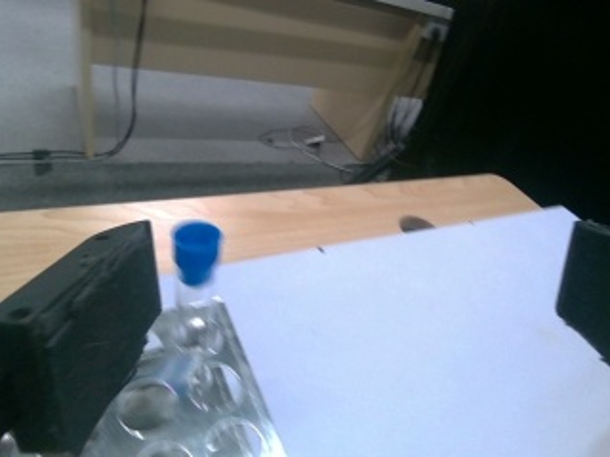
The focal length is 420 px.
Point (136, 433) — depth?
Answer:
Maybe 0.13m.
Measure point (363, 69) to point (487, 168), straight line.
Answer:
Best guess: 0.66m.
Guess how far point (487, 168) is from the lens.
Answer:
1.38m.
Please report the distance between the lens and point (363, 69).
Answer:
Roughly 1.68m.
How much more distant from the viewpoint is point (302, 122) than point (284, 71)?
Answer:
About 0.56m further away.
